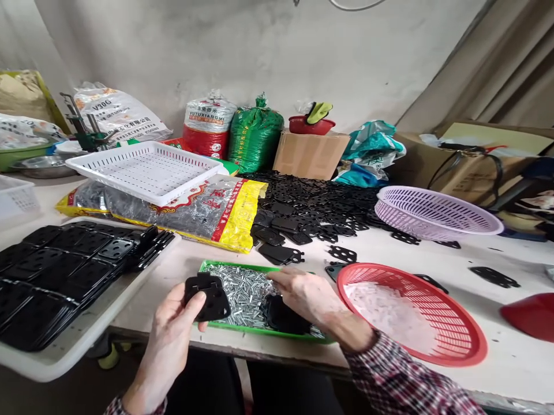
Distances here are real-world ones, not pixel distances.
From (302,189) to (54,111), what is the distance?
6.169ft

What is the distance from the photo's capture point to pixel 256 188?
592 millimetres

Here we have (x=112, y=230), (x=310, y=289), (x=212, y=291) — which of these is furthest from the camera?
(x=112, y=230)

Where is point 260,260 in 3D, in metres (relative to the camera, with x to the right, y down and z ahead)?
(-0.041, 0.178, 0.463)

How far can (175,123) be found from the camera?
3.728 ft

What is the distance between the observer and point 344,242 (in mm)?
622

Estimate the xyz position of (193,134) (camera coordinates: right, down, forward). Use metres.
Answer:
(-0.494, -0.592, 1.008)

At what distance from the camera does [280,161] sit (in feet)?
3.284

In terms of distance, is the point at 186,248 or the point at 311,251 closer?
the point at 186,248

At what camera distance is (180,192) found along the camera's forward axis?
1.562 ft

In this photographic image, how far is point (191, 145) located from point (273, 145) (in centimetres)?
49.0

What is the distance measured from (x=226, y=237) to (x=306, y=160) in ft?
2.422

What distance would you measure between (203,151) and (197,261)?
912mm

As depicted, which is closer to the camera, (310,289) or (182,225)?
(310,289)

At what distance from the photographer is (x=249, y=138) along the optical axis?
100.3 centimetres

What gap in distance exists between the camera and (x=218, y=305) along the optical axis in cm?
26.0

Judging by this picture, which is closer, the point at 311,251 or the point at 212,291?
the point at 212,291

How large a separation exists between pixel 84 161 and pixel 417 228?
1.058 m

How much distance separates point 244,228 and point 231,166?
2.330ft

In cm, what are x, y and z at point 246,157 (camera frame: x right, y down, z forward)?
(-17.6, -38.0, 104.1)

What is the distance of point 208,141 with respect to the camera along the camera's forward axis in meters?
1.022

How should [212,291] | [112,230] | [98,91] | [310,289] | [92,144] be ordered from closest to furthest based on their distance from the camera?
[212,291], [310,289], [112,230], [92,144], [98,91]

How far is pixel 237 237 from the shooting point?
17.99 inches
